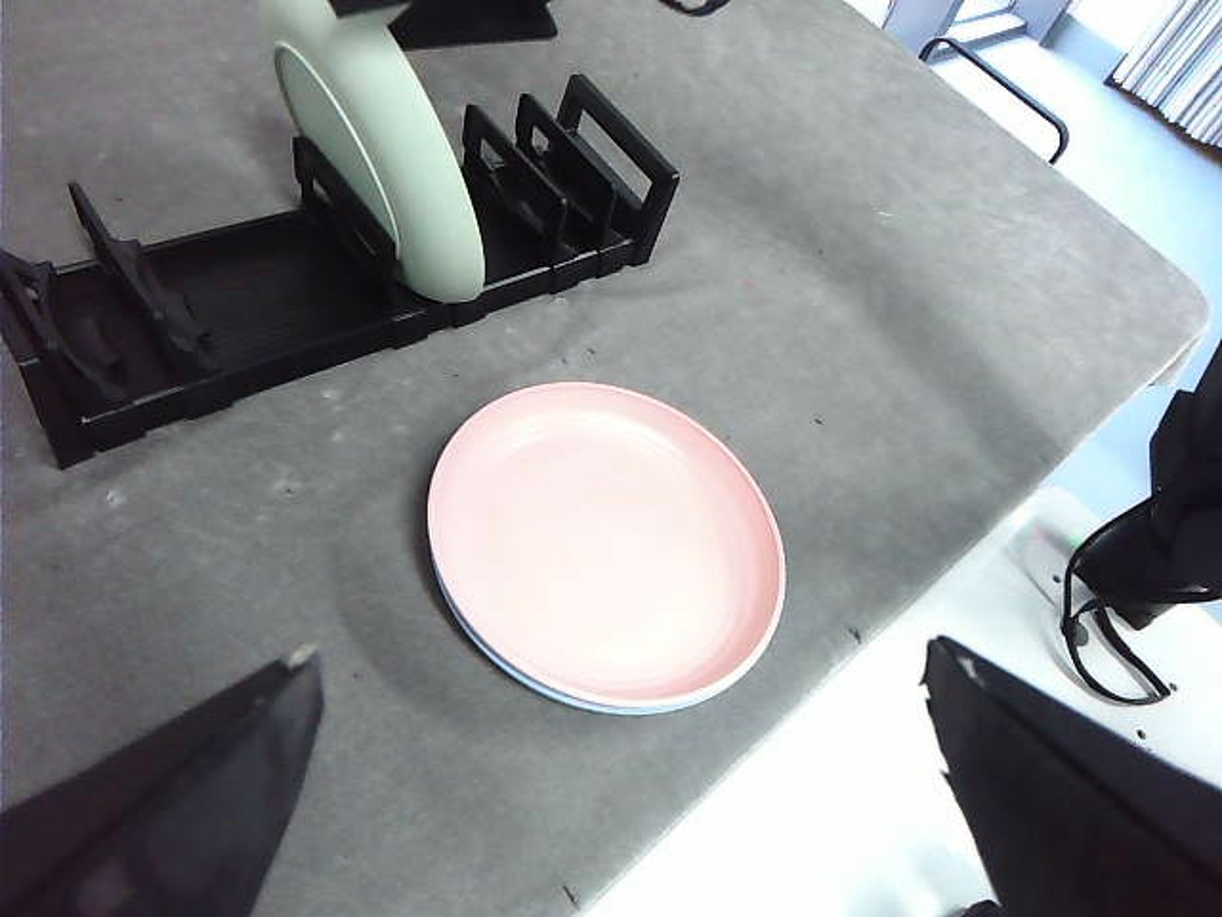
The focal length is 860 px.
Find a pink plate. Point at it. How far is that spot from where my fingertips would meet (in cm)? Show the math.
Where the fingertips would meet: at (632, 667), depth ≈ 12.3 cm
Pink plate: at (608, 554), depth ≈ 48.4 cm
Forward = object depth - fingertip depth = 48.4 - 12.3 = 36.1 cm
Right of the fingertips ≈ -1.1 cm
Down from the fingertips ≈ 2.4 cm
Total distance = √(forward² + right² + down²) = √(36.1² + (-1.1)² + 2.4²) = 36.2 cm
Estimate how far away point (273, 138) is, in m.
0.618
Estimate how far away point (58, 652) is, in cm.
38.7
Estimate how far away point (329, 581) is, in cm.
44.1
